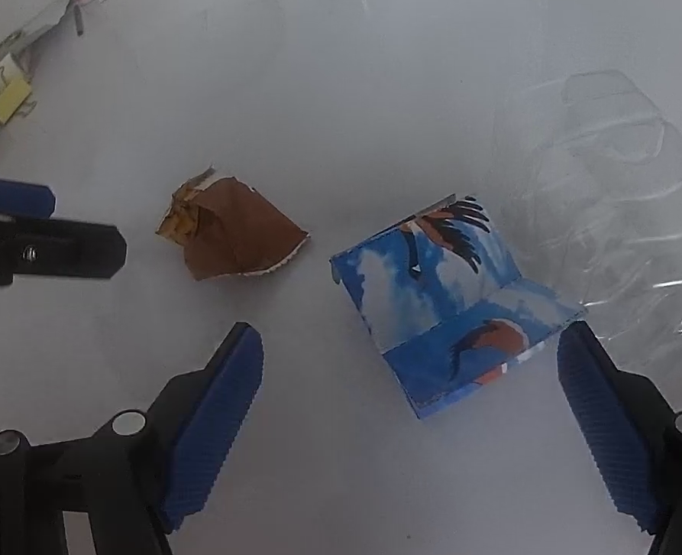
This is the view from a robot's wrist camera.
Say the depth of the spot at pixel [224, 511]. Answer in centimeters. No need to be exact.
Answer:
15 cm
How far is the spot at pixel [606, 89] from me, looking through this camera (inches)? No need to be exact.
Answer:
8 in
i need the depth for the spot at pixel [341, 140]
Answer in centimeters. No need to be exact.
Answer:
22 cm
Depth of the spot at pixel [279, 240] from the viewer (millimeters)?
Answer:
195 mm
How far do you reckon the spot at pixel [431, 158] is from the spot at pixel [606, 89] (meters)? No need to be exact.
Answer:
0.10 m
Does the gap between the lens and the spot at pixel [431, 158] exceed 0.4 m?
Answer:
No
